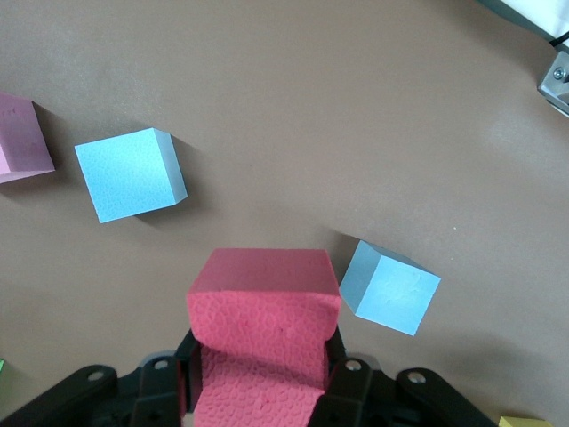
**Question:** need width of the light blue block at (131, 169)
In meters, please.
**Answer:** Approx. 0.074 m

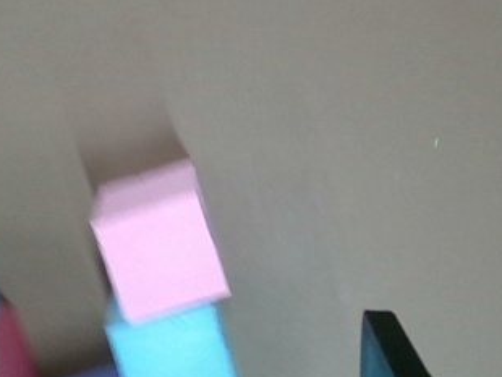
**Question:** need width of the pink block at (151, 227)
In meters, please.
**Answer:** Approx. 0.057 m

